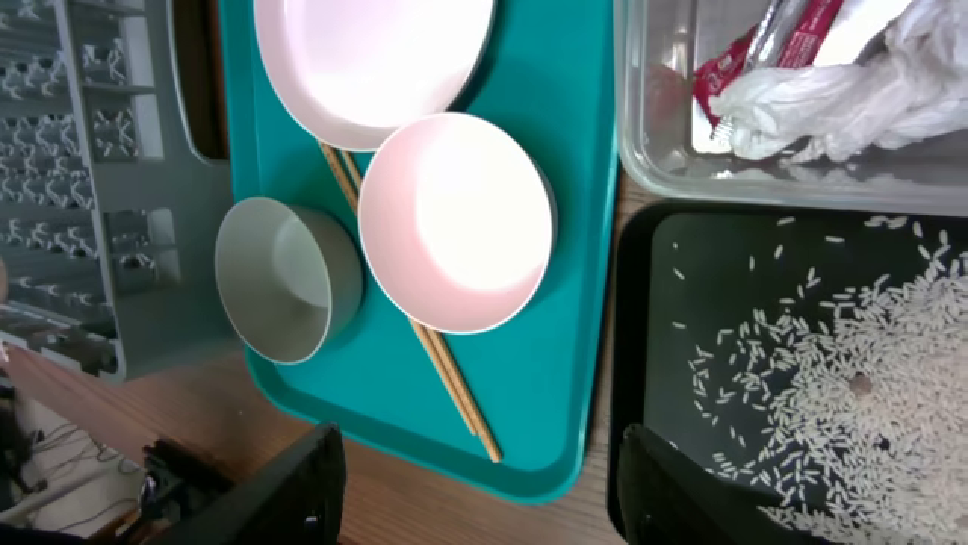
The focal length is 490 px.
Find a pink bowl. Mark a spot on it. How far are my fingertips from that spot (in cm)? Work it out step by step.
Where the fingertips would meet: at (478, 451), depth ≈ 9.5 cm
Pink bowl: at (456, 197), depth ≈ 30.2 cm
Ahead = object depth - fingertip depth = 30.2 - 9.5 = 20.7 cm
Right of the fingertips ≈ -1.4 cm
Down from the fingertips ≈ -8.0 cm
Total distance = sqrt(ahead^2 + right^2 + down^2) = sqrt(20.7^2 + (-1.4)^2 + (-8.0)^2) = 22.2 cm
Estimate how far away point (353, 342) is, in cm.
38.3
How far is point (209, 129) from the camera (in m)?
0.40
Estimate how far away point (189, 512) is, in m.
0.49
